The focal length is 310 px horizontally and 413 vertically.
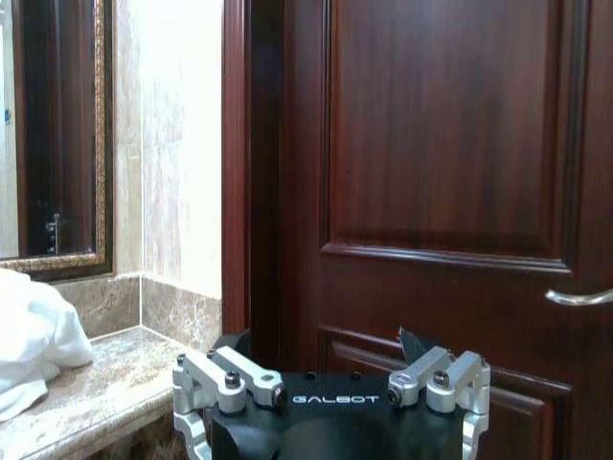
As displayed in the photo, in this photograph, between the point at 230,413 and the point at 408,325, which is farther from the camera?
the point at 408,325

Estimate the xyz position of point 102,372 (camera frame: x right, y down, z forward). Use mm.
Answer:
(-450, 225, 671)

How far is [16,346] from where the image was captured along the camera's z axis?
537mm

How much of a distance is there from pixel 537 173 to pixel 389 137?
247mm

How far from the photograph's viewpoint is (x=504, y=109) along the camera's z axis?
0.500 metres

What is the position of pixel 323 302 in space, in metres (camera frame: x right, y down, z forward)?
(0.030, 0.115, 0.698)

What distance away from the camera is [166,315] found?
84.9cm

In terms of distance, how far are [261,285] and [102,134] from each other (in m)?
0.528

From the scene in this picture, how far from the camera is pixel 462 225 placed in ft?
1.772

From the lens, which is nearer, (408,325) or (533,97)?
(533,97)

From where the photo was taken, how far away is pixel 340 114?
669 millimetres

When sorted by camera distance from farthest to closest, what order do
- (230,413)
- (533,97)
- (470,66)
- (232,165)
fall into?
(232,165) > (470,66) > (533,97) > (230,413)

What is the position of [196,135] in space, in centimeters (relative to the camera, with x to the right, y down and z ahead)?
(-28.7, -18.7, 79.3)

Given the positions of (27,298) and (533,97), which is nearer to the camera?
(533,97)

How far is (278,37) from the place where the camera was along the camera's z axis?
2.405 ft

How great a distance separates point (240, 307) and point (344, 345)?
0.235 metres

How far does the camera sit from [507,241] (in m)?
0.503

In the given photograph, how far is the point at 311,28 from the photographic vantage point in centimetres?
70.5

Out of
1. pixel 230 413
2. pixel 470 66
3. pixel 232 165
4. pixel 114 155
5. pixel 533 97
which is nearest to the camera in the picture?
pixel 230 413

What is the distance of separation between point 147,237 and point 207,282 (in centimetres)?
28.9

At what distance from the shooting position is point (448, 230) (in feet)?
1.812

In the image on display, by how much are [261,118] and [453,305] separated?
0.490m

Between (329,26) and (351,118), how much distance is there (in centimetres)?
16.4
